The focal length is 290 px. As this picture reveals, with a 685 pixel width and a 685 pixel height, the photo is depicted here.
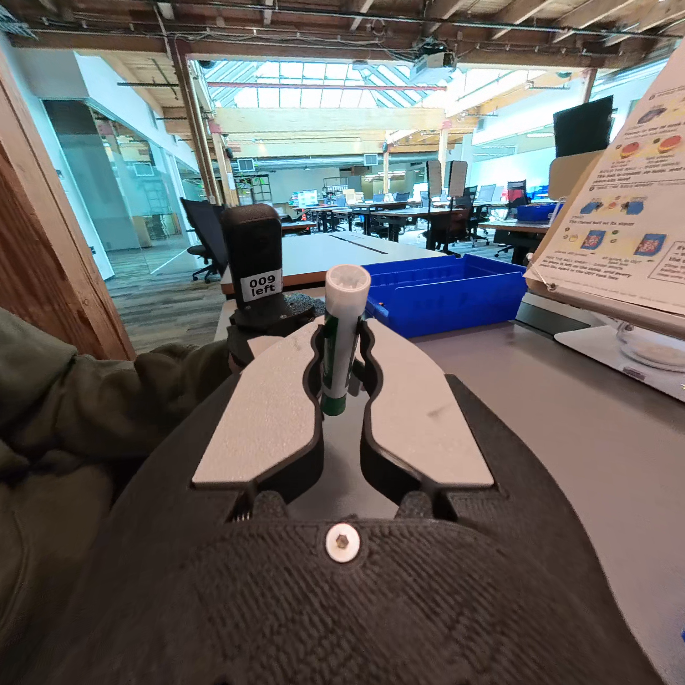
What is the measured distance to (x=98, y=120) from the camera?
4.250 metres

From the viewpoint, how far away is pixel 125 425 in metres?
0.293

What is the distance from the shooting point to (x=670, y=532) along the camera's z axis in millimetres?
216

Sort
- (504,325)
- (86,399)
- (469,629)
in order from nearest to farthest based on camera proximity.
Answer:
(469,629)
(86,399)
(504,325)

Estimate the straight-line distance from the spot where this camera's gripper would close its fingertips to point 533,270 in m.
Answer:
0.449

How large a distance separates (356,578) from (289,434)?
35 mm

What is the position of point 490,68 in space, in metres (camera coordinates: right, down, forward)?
(2.558, -4.725, 4.959)

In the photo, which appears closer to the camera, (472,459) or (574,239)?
(472,459)

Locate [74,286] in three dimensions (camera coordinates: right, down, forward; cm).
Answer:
(-65.4, -13.6, 70.0)

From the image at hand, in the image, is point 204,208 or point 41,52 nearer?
point 204,208

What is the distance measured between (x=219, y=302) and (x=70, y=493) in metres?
3.246

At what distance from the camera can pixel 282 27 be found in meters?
3.983

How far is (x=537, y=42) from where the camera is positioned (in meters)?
4.810

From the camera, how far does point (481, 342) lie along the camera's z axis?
510 millimetres

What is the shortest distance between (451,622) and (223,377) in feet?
1.008

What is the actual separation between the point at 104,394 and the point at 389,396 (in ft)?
1.093

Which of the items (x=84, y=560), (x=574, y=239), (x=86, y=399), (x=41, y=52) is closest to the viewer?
(x=84, y=560)

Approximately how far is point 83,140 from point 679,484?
6362 mm

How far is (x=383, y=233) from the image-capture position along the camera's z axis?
15.621 ft

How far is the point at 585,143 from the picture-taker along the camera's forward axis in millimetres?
1537

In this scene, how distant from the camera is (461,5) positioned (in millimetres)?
4080

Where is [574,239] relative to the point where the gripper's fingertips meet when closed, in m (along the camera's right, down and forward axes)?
(0.343, -0.145, 0.279)

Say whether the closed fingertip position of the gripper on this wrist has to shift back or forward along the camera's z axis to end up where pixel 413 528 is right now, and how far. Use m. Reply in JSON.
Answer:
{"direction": "back", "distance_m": 0.093}

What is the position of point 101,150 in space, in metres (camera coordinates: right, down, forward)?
(-3.566, -2.833, 4.246)

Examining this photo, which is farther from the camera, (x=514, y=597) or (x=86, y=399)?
(x=86, y=399)

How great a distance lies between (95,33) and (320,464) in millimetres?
5970

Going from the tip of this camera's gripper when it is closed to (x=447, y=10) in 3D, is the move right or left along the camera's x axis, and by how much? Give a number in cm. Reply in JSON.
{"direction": "right", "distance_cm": 143.0}
